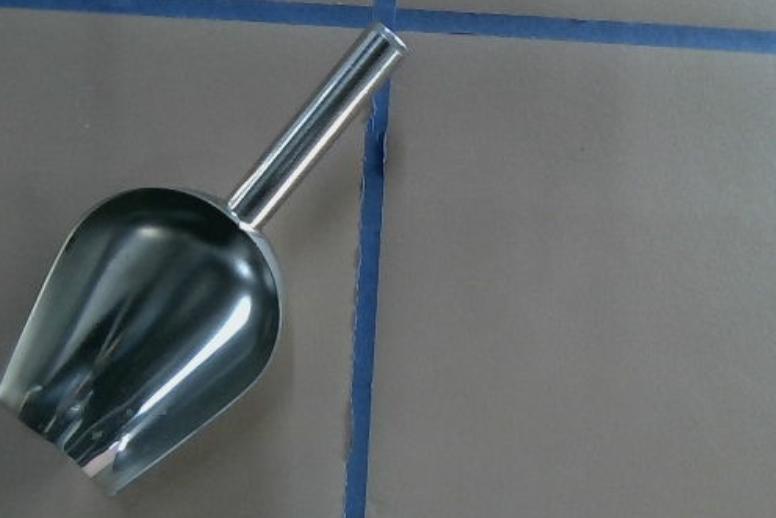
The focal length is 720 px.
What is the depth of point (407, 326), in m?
0.341
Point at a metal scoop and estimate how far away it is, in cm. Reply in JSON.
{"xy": [152, 326], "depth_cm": 30.9}
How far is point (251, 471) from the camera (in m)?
0.345
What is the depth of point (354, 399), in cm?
34.3
